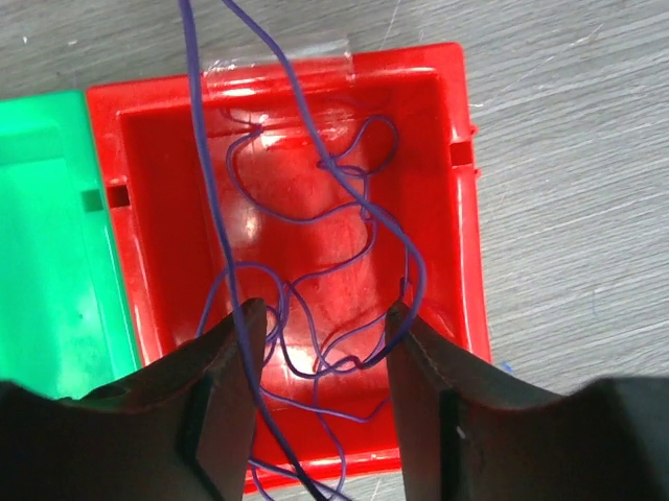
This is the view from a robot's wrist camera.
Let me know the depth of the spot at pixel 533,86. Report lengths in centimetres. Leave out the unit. 21.9
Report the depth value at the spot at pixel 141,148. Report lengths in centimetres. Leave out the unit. 14.9
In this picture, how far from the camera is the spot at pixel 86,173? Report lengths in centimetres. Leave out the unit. 14.4
